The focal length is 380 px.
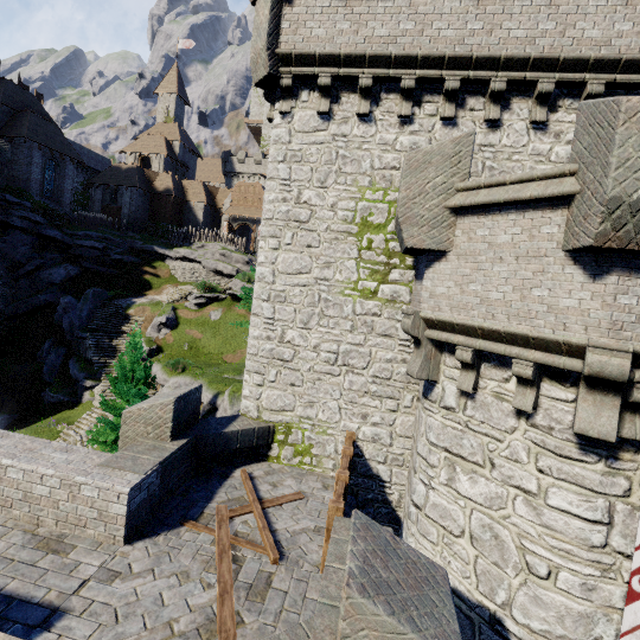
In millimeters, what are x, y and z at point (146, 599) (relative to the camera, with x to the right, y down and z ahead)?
(-2529, 4037, 5664)

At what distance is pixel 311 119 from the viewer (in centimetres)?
941

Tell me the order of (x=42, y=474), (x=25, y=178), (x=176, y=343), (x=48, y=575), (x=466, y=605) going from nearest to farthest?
(x=48, y=575) → (x=42, y=474) → (x=466, y=605) → (x=176, y=343) → (x=25, y=178)

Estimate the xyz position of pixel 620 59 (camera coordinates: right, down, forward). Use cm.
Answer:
(638, -555, 793)

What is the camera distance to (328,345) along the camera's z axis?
978cm

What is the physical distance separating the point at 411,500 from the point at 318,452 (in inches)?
102

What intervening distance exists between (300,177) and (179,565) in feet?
27.9

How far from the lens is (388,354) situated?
9565mm

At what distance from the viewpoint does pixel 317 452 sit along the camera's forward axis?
10.0m

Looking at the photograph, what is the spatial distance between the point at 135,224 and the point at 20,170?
43.5 feet

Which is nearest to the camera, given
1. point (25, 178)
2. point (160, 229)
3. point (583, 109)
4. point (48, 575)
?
point (583, 109)

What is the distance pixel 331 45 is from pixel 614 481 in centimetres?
1033

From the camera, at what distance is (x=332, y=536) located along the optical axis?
19.6ft

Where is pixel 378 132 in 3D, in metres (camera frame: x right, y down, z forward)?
(1.44, -4.66, 9.18)

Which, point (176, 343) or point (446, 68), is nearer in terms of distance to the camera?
point (446, 68)

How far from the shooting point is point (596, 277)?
209 inches

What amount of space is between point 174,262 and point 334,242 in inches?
1472

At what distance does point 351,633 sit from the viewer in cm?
373

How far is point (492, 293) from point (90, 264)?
41608 mm

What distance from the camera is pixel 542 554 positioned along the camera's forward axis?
6.27 m

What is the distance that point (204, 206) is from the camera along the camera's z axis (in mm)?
50561

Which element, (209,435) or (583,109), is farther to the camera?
(209,435)

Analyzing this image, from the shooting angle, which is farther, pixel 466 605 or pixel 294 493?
pixel 294 493
